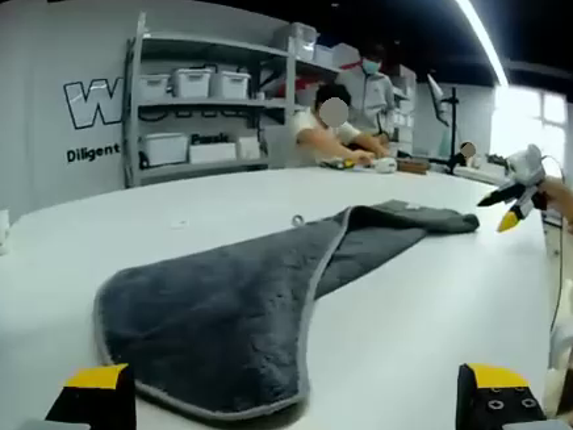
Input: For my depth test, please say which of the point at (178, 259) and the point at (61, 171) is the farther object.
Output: point at (61, 171)
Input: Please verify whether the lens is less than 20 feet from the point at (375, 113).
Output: yep
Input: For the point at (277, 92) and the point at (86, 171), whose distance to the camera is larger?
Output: point at (277, 92)
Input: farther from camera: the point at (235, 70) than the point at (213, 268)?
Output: yep
